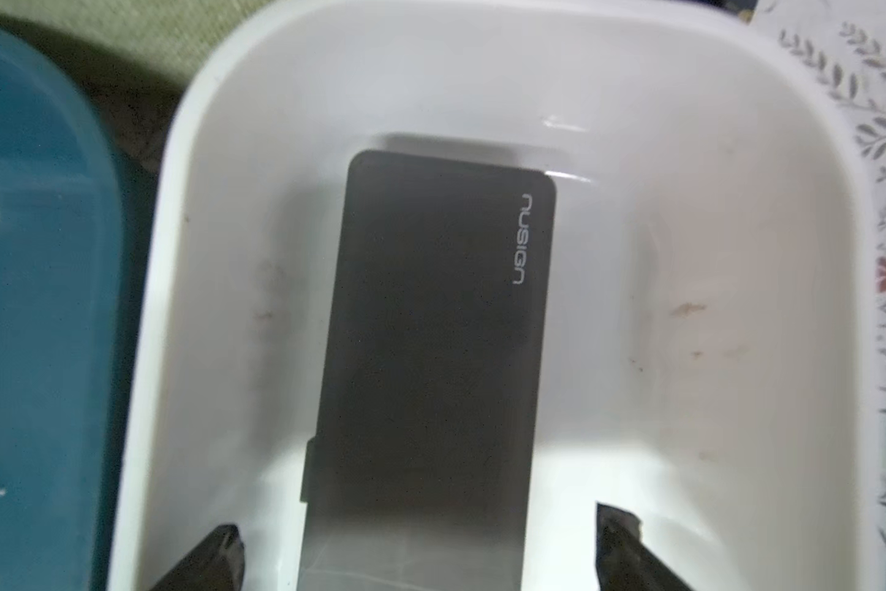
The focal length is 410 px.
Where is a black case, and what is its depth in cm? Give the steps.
Pixel: (434, 353)
Edge pixels: (317, 419), (533, 439)
Span in pixels = √((533 − 317)² + (439 − 419)²) = 217 px
Actual span ≈ 6.8 cm
Distance = focal length × actual span ÷ span in pixels = 410 × 6.8 ÷ 217 = 12.8 cm
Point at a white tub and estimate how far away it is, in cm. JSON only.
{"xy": [727, 263], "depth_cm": 12.7}
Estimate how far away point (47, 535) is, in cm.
14.7
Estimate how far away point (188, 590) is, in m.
0.074
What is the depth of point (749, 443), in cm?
11.7
